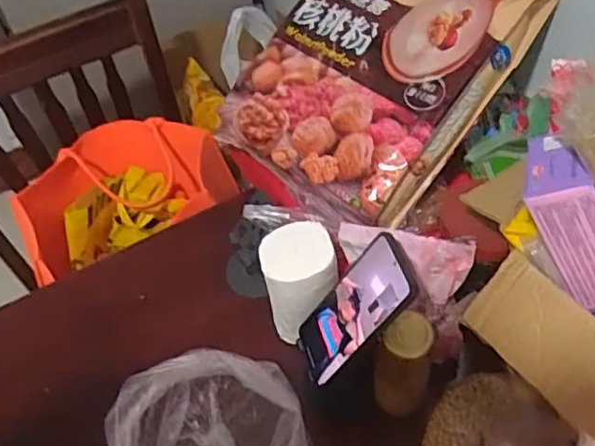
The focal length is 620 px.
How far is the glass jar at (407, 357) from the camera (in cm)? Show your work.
Edge pixels: (409, 310), (395, 417)
Actual size ≈ 10.8 cm
Apparent size = √((409 - 395)² + (417 - 310)²) = 108 px
Depth = focal length · actual size / apparent size = 620 · 10.8 / 108 = 62.0 cm
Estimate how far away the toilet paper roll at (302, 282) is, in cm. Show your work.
Edge pixels: (269, 232), (295, 344)
Actual size ≈ 12.9 cm
Apparent size = √((295 - 269)² + (344 - 232)²) = 115 px
Depth = focal length · actual size / apparent size = 620 · 12.9 / 115 = 69.5 cm
